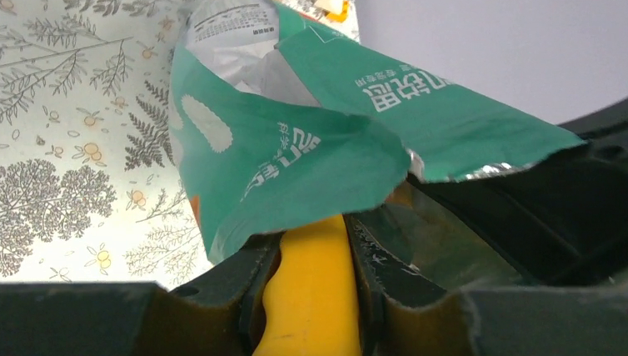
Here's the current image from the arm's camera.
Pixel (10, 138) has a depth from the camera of 27.0 cm.
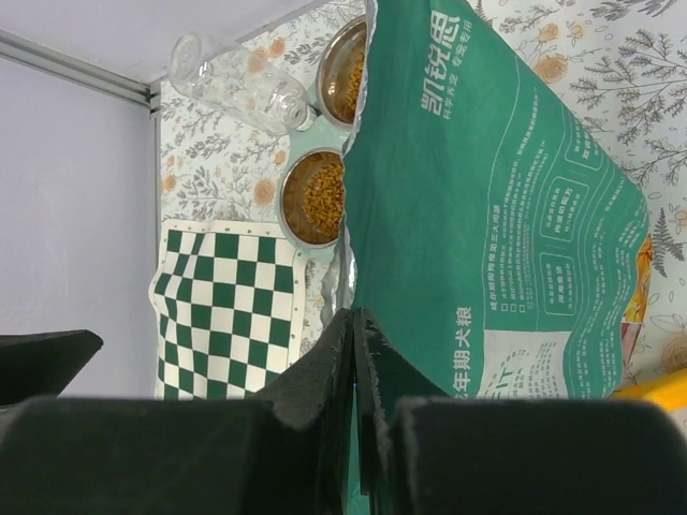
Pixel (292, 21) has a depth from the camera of 66.8 cm.
